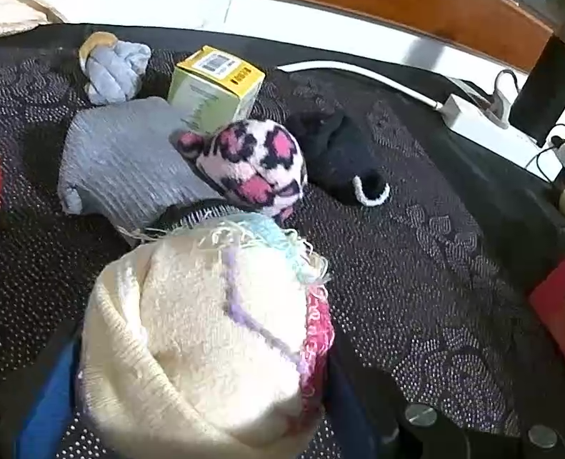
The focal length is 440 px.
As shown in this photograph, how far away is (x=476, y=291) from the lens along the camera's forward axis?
280 millimetres

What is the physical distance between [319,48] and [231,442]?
19.51 inches

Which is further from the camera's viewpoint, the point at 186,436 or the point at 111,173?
the point at 111,173

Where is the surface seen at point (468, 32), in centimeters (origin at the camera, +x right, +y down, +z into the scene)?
(31.3, -30.6, 61.4)

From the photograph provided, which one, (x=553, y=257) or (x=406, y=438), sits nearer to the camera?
(x=406, y=438)

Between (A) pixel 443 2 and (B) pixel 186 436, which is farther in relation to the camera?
(A) pixel 443 2

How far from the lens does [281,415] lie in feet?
0.305

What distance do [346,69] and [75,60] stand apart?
10.76 inches

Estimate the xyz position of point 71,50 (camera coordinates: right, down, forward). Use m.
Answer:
(-0.170, -0.150, 0.312)

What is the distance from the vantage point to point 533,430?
74 mm

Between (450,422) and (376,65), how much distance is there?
532 mm

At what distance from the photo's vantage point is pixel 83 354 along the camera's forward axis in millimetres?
94

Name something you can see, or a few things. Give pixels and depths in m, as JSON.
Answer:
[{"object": "blue-grey knotted toy", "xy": [113, 67], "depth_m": 0.249}, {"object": "black sock", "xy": [341, 156], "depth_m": 0.275}, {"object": "yellow-green box", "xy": [215, 86], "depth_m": 0.239}, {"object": "grey sock", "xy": [116, 160], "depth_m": 0.178}, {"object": "pink leopard sock", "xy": [256, 164], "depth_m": 0.185}]

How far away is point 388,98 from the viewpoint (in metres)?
0.465

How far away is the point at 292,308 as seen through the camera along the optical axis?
0.100 meters

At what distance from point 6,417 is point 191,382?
0.039 metres

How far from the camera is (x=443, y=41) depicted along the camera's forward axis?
24.00 inches

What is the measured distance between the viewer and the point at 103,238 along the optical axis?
7.85 inches
